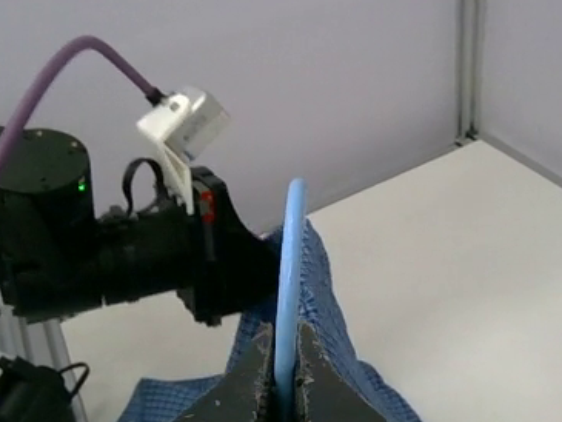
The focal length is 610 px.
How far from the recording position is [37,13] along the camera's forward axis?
68.5 cm

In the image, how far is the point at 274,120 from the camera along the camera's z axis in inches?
34.69

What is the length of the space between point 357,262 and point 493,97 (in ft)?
1.265

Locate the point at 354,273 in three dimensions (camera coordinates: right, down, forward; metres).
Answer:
(0.097, 0.082, 0.784)

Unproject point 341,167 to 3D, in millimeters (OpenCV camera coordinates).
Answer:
(97, -69, 976)

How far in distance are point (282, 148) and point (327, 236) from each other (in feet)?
0.505

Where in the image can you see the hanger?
(294, 250)

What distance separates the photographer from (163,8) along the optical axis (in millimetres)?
741

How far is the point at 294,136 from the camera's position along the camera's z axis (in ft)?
2.987

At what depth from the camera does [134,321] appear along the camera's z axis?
781mm

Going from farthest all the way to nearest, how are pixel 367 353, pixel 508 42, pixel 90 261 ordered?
pixel 508 42
pixel 367 353
pixel 90 261

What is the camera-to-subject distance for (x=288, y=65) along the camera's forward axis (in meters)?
0.849

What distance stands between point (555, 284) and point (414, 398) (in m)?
0.239

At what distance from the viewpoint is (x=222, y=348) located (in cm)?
71.8

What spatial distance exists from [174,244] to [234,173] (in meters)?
0.508

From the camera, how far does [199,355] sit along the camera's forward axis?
71.5cm

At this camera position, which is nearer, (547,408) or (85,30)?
(547,408)

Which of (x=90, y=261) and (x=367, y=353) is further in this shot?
(x=367, y=353)
